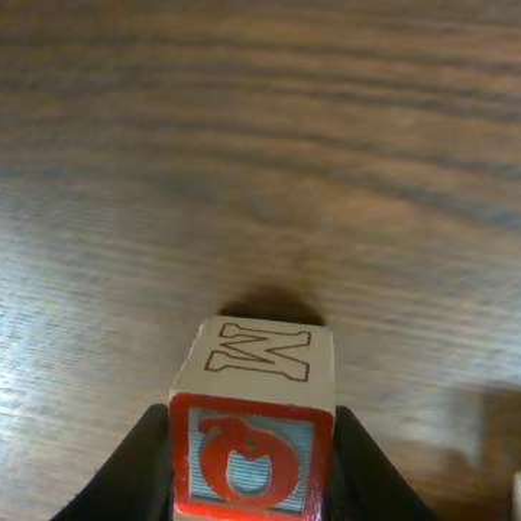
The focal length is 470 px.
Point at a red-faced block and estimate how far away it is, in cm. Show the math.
Location: (253, 391)
Edges: (171, 417), (333, 419)
Size in pixels = √((333 - 171)² + (419 - 417)²) = 162 px
Actual size ≈ 2.8 cm
Depth = focal length · actual size / size in pixels = 470 · 2.8 / 162 = 8.1 cm
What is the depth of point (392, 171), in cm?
10.1
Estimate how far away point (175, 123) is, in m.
0.10
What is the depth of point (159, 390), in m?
0.12
